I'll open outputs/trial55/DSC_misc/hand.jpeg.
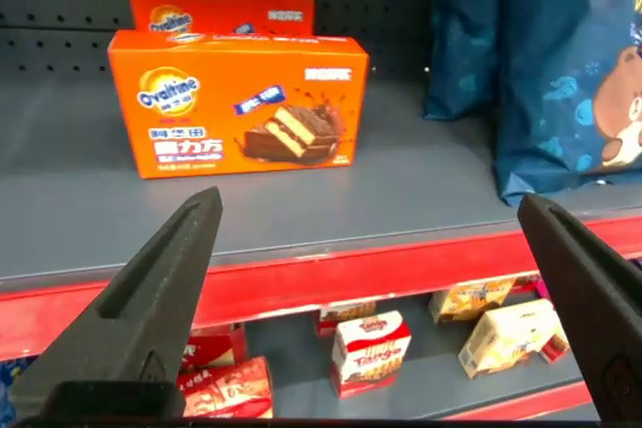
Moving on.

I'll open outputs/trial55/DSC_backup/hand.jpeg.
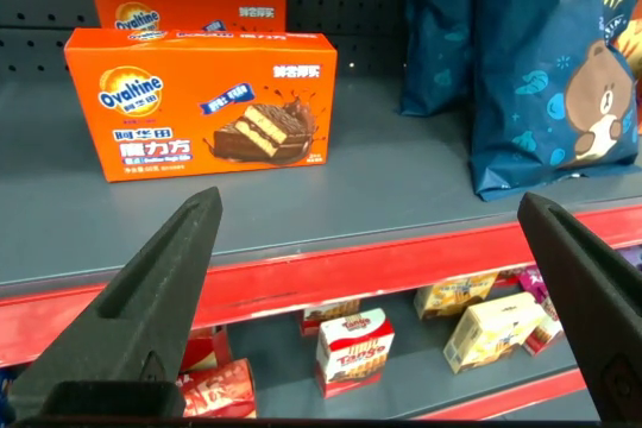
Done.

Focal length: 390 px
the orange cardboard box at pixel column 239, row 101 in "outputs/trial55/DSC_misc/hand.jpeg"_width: 0.11 meters
